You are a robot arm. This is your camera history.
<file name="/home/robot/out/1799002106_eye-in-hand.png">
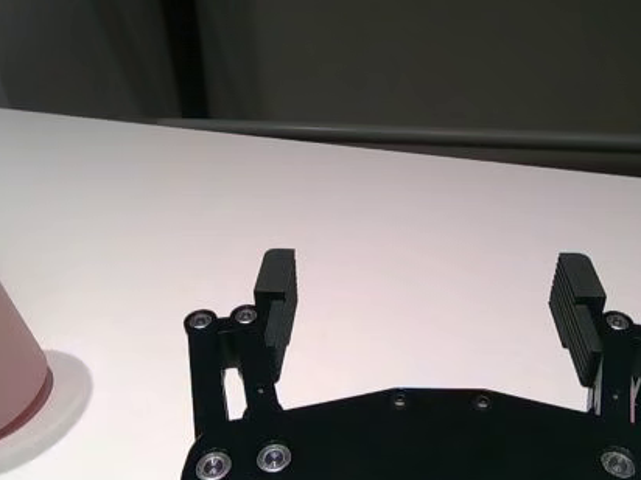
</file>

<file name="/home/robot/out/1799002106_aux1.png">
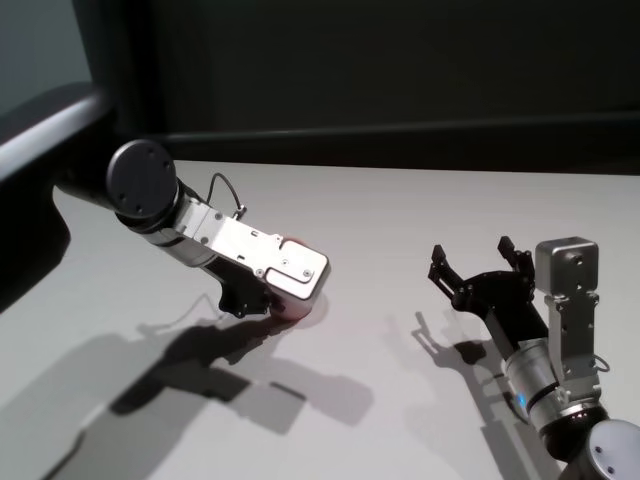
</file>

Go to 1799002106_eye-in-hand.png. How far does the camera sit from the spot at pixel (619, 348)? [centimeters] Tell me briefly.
Close to 13.6cm.
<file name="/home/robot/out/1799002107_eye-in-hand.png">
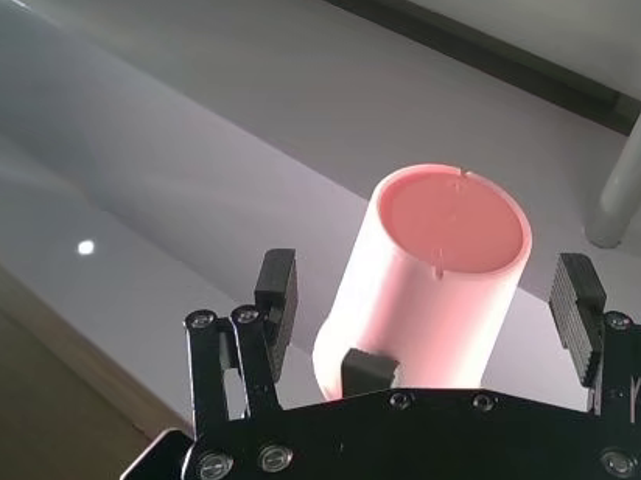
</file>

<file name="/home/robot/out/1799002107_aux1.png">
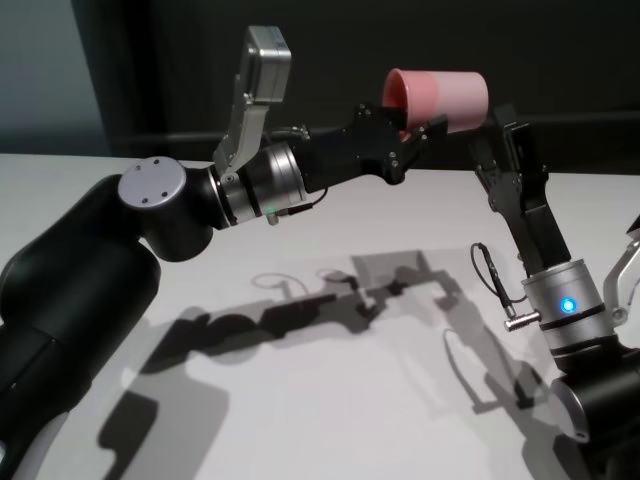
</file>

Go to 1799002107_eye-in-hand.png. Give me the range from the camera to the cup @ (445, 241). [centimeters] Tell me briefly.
18.0cm or so.
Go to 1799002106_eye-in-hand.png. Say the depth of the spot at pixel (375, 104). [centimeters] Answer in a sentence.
It's about 94.0cm away.
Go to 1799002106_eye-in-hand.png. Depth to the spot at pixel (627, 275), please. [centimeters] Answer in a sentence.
The camera is 33.2cm from the spot at pixel (627, 275).
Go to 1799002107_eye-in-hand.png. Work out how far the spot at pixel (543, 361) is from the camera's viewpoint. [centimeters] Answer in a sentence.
I'd estimate 76.1cm.
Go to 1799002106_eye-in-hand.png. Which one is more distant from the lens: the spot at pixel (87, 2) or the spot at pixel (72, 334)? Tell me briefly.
the spot at pixel (87, 2)
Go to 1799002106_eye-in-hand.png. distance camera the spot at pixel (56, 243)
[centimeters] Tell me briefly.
Looks like 39.3cm.
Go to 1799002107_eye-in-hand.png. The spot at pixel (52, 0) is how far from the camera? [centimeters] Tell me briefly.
108.6cm, roughly.
